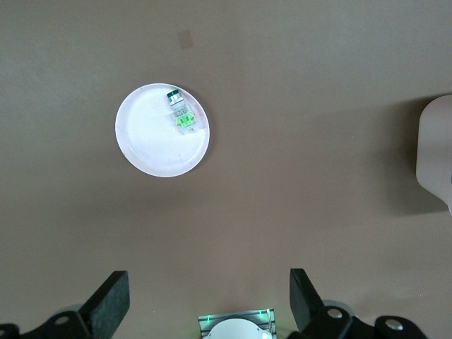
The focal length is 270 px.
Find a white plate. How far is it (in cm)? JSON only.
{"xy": [151, 140], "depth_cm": 55.8}
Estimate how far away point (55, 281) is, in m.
0.667
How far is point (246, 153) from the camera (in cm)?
56.9
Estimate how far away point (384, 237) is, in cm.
63.3
